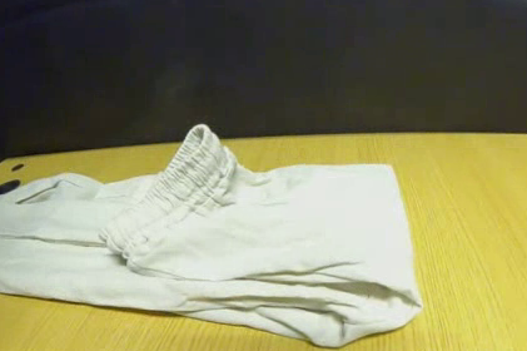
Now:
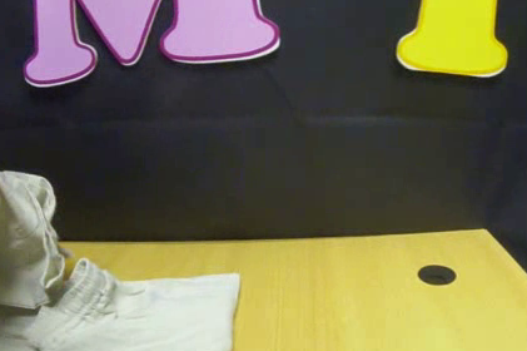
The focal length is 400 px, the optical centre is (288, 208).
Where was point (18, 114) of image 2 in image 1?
out of view
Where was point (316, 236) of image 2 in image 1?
[459, 132]
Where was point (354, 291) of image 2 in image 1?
out of view
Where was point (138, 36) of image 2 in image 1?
out of view
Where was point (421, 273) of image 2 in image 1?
out of view
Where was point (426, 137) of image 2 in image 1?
out of view
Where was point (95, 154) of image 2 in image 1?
[205, 23]
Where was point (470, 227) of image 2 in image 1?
out of view
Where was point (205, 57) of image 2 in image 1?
out of view
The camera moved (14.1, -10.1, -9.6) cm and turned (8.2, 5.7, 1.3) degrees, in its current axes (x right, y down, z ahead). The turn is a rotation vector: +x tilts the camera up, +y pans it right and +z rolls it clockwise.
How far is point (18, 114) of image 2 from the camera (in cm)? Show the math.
Same point in image 1: out of view, so can't triangulate
Depth by eye ≈ 51.1 cm
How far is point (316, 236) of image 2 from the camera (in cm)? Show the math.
Same point in image 1: (459, 132)
Lens distortion: too large to triangulate
Depth by eye ≈ 65.1 cm
